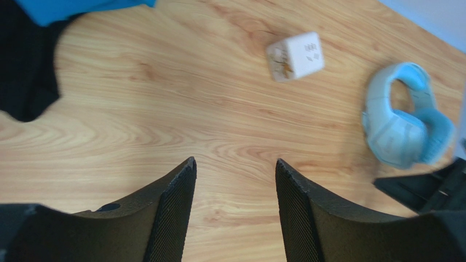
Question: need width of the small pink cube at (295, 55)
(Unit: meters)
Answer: It's about 0.079 m across.

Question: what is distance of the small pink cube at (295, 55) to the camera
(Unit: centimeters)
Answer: 32.2 cm or so.

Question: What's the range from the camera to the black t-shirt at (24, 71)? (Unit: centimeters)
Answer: That's 22.5 cm.

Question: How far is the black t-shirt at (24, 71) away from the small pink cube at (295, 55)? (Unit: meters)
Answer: 0.304 m or so.

